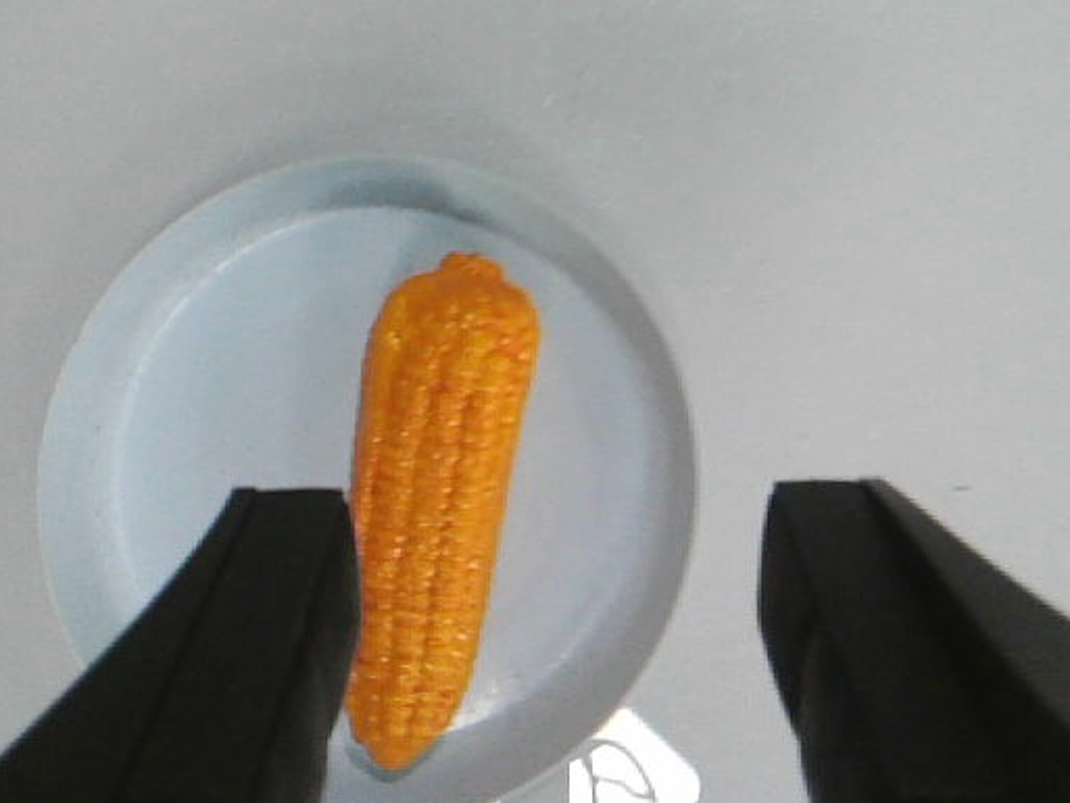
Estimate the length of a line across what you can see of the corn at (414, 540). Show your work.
True span ≈ 13.9 cm
Endpoints: (371, 758), (472, 255)
Span in pixels = sqrt((472 - 371)^2 + (758 - 255)^2) = 513 px
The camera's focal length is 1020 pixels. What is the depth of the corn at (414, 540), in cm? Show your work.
Distance = focal length * true span / span in pixels = 1020 * 13.9 / 513 = 27.6 cm
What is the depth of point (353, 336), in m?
0.305
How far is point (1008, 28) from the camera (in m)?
0.304
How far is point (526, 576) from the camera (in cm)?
30.5
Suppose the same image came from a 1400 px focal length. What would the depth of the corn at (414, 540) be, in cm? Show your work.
Distance = focal length * true span / span in pixels = 1400 * 13.9 / 513 = 37.9 cm
